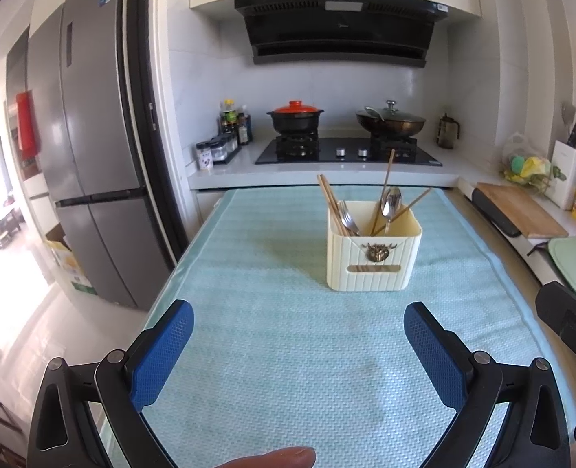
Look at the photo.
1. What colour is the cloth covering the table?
Light blue-green
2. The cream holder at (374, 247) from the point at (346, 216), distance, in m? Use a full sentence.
The cream holder at (374, 247) and the point at (346, 216) are 0.102 metres apart.
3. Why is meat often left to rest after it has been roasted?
Resting allows the juices to redistribute, so the meat stays moist when it is carved.
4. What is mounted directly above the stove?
A black range hood
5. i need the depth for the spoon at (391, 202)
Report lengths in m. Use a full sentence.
The spoon at (391, 202) lies at roughly 0.453 metres from the camera.
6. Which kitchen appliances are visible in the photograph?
Refrigerator, stove and range hood
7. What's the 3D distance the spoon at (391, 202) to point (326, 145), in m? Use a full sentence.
Between the spoon at (391, 202) and point (326, 145), the distance is 0.734 metres.
